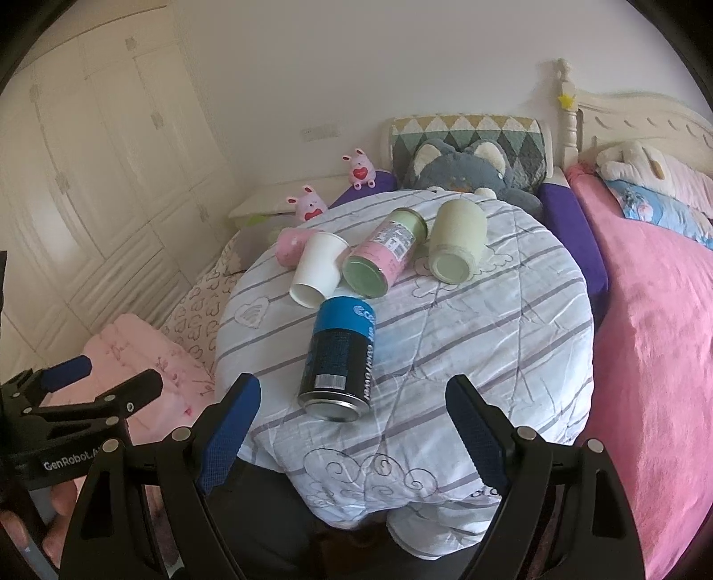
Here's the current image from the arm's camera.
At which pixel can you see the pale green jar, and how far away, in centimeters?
<455, 241>, 30.5 cm
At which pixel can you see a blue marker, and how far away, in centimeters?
Not in frame
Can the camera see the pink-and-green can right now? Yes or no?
Yes
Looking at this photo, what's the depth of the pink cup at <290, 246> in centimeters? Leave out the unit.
42.1
